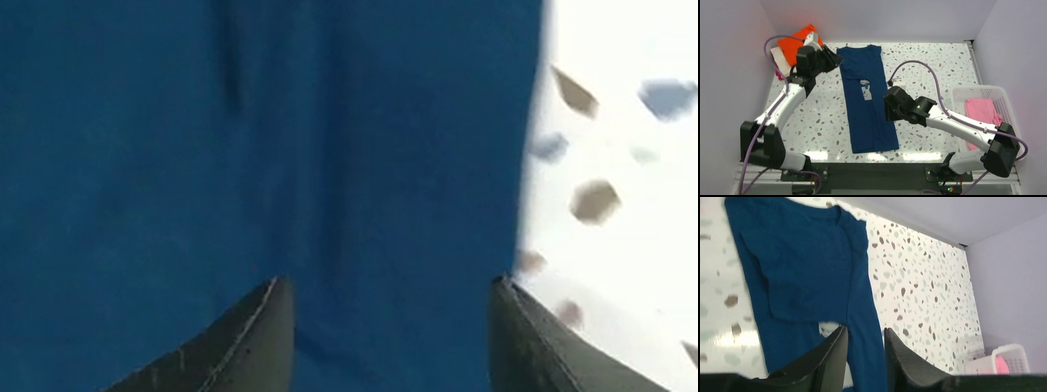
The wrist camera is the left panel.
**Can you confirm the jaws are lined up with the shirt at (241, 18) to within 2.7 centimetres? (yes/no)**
No

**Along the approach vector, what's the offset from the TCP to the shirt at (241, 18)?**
Close to 135 millimetres.

